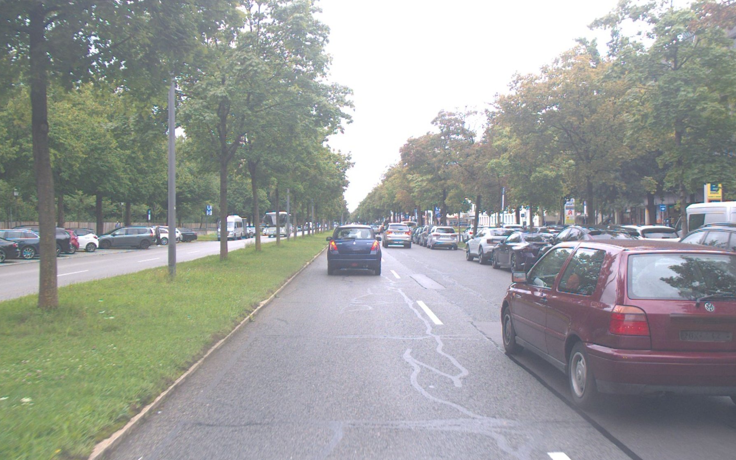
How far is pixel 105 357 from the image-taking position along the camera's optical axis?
6.51 metres

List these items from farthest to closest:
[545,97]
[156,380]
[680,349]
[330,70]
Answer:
[545,97] > [330,70] > [156,380] > [680,349]

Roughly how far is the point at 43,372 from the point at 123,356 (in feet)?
3.00

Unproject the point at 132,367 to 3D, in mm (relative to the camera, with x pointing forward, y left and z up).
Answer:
(6027, 2142, -1190)

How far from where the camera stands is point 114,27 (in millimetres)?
7059

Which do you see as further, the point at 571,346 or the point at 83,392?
the point at 571,346

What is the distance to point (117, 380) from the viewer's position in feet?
18.3

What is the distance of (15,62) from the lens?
922 cm

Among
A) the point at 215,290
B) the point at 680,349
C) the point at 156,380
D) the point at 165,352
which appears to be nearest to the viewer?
the point at 680,349

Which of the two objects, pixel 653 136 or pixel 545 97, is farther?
pixel 545 97

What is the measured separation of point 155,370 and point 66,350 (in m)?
1.71

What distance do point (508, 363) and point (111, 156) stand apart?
50.0 meters

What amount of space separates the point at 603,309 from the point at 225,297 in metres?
7.54

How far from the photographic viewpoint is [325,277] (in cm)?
1948

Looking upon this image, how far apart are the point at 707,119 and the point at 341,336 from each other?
1092 centimetres

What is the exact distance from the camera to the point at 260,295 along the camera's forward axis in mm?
12851

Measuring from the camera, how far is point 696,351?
399 cm

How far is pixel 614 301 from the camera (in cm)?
526

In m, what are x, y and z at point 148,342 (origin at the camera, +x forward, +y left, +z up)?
(7.52, 2.49, -1.21)

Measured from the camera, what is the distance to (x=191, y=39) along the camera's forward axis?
843 centimetres

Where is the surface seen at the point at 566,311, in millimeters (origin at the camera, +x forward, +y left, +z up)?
(6088, -1823, -716)

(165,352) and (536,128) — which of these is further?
(536,128)

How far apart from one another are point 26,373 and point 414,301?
8346 mm
